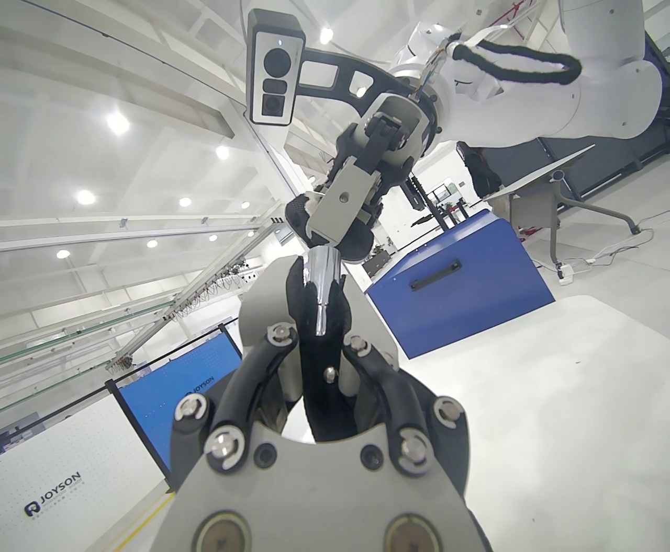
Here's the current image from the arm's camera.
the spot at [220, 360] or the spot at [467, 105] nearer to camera The spot at [467, 105]
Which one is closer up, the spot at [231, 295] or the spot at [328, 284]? The spot at [328, 284]
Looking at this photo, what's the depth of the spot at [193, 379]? Approximately 2.9 m
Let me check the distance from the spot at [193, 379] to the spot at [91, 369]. Approximately 3.9 m
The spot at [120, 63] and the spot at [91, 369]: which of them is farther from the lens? The spot at [91, 369]
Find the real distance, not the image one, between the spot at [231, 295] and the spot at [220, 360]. Approximately 4.1 m
